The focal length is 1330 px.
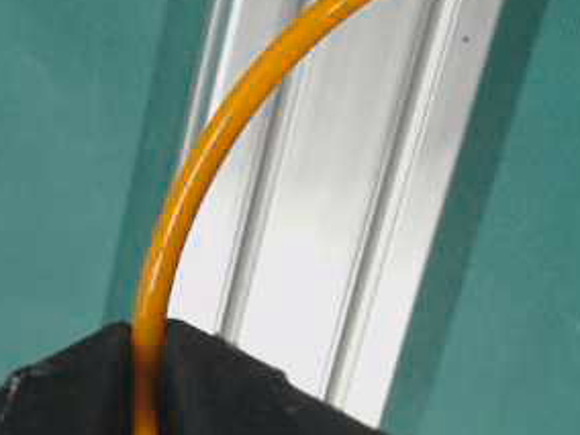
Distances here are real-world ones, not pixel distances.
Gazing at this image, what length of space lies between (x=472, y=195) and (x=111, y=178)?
0.095 m

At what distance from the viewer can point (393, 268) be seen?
0.324 meters

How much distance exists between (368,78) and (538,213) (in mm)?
79

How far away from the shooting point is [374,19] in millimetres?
303

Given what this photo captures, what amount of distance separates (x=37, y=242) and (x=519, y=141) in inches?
5.00

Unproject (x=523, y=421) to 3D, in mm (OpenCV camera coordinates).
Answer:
(66, 58, 385)

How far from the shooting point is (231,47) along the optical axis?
29.6 cm

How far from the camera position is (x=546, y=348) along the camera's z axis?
378mm

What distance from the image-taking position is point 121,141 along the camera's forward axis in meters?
0.330

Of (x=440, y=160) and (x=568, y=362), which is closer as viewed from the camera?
(x=440, y=160)

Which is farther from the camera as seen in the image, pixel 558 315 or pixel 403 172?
pixel 558 315

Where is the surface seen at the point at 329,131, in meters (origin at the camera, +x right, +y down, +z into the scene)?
(0.009, -0.020, 0.309)

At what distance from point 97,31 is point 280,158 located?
0.055 metres

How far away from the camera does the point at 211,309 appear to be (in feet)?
1.049

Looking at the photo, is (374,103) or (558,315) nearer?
(374,103)

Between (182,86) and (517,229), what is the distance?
100mm

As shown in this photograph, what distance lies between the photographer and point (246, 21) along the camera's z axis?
0.295 m

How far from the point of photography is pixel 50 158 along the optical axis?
0.328 m

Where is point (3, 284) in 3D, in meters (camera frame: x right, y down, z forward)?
(-0.074, 0.017, 0.337)

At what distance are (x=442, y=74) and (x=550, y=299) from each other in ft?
0.294

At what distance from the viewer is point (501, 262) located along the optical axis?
36.5cm
